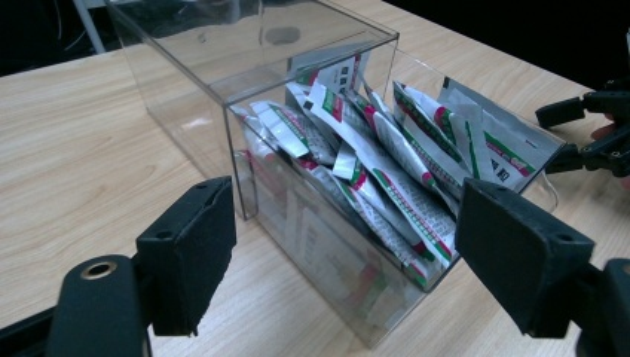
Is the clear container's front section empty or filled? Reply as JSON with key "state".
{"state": "filled"}
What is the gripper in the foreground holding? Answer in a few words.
Nothing; its jaws are open
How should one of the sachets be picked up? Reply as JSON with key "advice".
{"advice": "Pinch one sachet gently by its exposed edge and lift it slowly, so it doesn't tear or drag others along."}
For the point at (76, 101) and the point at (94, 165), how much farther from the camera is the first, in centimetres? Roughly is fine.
It's 6 cm farther away.
